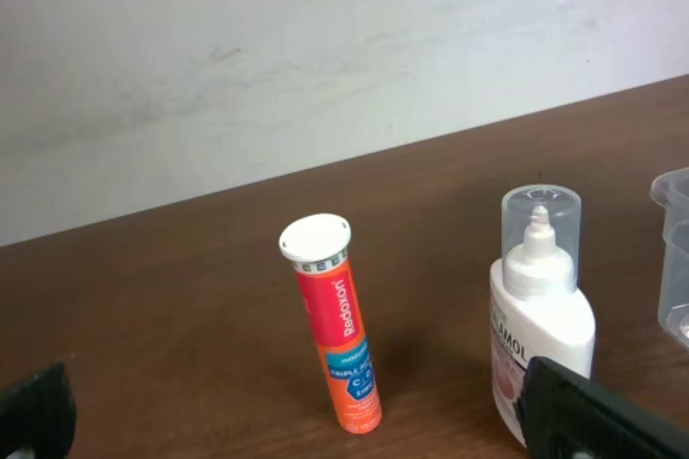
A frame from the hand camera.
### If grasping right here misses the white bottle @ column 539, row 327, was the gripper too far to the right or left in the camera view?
left

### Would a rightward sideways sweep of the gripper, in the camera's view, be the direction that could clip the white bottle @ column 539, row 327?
yes

